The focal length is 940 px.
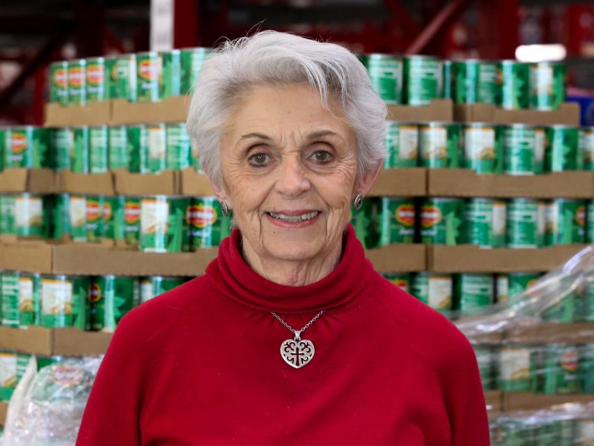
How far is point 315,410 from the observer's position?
1532 millimetres

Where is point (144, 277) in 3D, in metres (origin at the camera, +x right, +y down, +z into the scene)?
(-0.45, 0.16, 2.79)

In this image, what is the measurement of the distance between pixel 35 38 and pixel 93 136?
9.91 meters

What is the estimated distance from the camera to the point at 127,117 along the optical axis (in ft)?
10.3

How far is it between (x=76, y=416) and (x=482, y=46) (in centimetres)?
355

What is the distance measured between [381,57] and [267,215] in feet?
4.88

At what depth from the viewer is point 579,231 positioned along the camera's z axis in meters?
3.15

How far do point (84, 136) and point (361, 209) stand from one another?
1006 millimetres

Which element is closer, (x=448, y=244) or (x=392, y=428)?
(x=392, y=428)

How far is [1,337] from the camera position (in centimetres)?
290

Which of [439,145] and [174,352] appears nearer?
[174,352]

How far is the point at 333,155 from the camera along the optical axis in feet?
5.24

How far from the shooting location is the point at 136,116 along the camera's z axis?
10.2 feet

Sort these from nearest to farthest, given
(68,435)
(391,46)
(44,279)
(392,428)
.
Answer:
(392,428), (68,435), (44,279), (391,46)

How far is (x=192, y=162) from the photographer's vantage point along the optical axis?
114 inches

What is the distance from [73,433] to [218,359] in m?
0.92

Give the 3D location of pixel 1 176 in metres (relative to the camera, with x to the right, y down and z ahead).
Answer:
(-1.07, -0.17, 3.38)

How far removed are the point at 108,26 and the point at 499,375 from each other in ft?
29.0

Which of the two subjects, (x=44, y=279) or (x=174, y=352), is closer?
(x=174, y=352)

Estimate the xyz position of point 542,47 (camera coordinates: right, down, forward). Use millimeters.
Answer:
(4303, -3078, 16503)

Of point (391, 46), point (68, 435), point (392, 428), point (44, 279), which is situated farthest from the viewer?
point (391, 46)

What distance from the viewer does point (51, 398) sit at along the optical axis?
2357 mm

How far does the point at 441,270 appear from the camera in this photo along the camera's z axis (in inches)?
117
